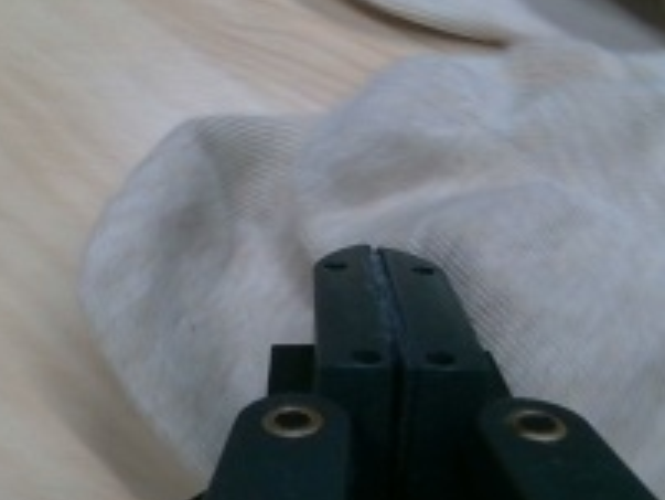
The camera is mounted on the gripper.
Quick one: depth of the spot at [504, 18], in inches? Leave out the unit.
5.9
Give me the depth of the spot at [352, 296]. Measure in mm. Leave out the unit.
85
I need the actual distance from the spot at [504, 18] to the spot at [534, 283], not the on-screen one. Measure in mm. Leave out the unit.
74
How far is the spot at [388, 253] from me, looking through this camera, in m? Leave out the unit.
0.095
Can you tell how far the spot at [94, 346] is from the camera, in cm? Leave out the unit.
10.4
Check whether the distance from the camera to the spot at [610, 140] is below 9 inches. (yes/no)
Yes.
